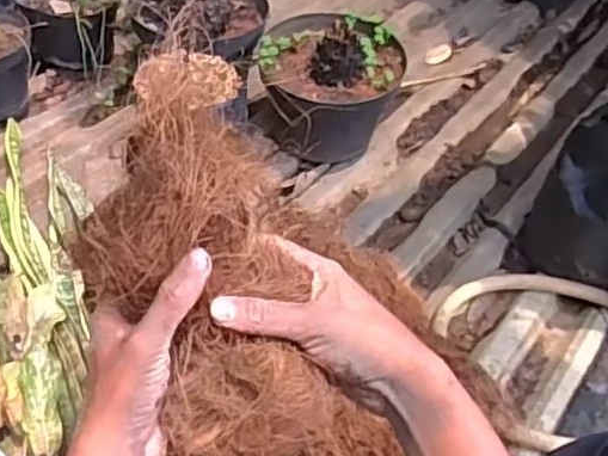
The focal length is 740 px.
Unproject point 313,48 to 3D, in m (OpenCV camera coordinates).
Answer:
(0.013, -0.270, 1.097)

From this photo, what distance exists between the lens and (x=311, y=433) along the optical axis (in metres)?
0.66

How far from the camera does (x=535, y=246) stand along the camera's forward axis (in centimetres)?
102.5

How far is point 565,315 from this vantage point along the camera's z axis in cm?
99.8

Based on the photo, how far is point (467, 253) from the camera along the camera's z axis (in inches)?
41.10

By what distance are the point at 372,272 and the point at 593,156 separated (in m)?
0.30

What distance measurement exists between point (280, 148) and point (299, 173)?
5.1cm

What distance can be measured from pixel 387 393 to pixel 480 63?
1049mm

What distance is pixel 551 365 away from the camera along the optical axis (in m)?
0.94

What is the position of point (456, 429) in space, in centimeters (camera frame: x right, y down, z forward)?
(8.5, 11.2, 42.8)

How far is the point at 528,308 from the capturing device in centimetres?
98.7

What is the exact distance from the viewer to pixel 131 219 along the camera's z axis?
1.314 ft

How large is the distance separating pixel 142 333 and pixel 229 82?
65.0 cm

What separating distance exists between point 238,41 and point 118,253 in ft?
2.32

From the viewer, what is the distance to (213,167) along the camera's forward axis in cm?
42.1

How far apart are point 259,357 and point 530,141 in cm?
90.9

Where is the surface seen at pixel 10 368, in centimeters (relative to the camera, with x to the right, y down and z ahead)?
(-32.3, 15.3, 79.5)

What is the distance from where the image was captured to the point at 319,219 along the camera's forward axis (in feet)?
2.89
